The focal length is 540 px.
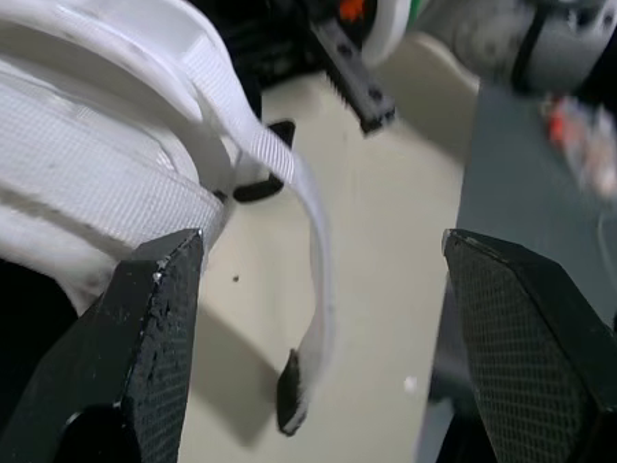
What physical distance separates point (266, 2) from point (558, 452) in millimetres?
172

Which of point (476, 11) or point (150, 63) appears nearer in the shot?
point (150, 63)

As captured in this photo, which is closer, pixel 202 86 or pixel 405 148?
pixel 202 86

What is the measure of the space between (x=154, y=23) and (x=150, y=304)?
0.086 meters

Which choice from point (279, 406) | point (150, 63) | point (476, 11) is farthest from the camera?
point (476, 11)

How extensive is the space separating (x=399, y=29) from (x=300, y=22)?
4.3cm

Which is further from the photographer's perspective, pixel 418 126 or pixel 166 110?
pixel 418 126

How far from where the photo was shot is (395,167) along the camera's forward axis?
269 mm

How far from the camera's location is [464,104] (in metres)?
0.318

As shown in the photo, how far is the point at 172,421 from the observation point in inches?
3.07

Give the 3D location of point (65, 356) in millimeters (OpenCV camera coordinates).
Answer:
(-29, 15, 64)

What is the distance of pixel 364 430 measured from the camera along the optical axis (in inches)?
8.04

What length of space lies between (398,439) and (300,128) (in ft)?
0.443

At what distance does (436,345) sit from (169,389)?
0.182 meters

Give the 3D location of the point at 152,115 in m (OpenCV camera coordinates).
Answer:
(-0.037, -0.027, 0.125)

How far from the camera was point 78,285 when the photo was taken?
0.101 metres

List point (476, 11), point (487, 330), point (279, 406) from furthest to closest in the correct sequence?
point (476, 11) > point (279, 406) > point (487, 330)

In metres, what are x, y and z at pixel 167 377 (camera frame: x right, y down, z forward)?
(-0.020, 0.020, 0.075)

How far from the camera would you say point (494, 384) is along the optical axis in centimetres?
8.5

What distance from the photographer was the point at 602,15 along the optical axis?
23.2 cm

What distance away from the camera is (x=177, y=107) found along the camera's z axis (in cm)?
12.4

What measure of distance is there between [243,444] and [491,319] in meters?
0.117

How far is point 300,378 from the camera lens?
18.4cm
